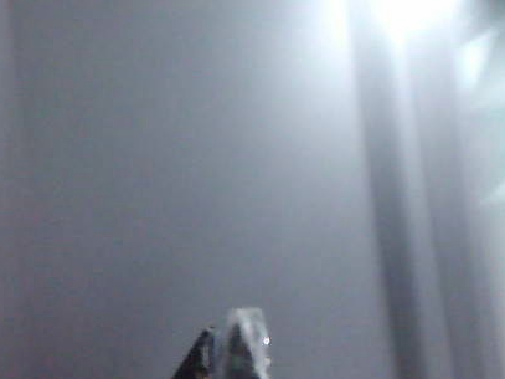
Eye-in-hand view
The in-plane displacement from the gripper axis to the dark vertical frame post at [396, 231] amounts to 72 millimeters right and 141 millimeters down.
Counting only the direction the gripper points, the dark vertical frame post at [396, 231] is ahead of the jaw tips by 178 millimeters.
